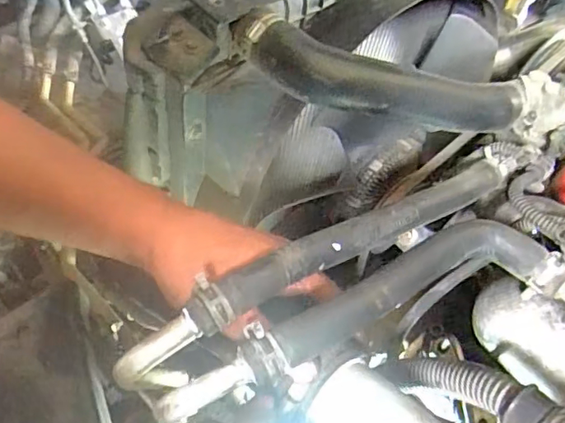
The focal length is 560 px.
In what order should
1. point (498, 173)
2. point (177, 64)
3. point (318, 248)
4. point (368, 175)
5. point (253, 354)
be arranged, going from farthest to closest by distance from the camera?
point (368, 175), point (177, 64), point (498, 173), point (318, 248), point (253, 354)

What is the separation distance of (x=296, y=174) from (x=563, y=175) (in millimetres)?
392

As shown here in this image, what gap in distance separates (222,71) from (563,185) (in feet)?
1.075

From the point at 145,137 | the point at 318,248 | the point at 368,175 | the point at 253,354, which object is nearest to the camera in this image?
the point at 253,354

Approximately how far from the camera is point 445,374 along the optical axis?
38.0 cm

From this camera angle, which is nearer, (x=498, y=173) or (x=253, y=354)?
(x=253, y=354)

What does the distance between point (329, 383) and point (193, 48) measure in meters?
0.306

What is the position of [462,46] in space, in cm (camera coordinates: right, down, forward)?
(23.0, -21.1, 72.0)

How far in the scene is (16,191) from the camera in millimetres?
335

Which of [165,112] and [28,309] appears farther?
[165,112]

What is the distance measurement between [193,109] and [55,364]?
0.260 meters

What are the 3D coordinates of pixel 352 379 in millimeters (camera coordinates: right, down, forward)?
(45, 108, 362)

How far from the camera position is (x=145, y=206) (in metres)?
0.366

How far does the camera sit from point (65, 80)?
0.993 meters

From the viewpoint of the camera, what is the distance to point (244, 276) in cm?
34.1

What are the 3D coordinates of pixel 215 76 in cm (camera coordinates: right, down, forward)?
(-6.2, -12.5, 52.0)

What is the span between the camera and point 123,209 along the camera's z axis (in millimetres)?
359

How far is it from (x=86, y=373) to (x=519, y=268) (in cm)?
29.2

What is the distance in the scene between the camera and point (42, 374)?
1.183 ft

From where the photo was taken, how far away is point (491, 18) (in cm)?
74.1

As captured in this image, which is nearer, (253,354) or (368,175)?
(253,354)

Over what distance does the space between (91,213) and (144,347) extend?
0.298ft

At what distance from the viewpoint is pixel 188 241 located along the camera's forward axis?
0.368 m
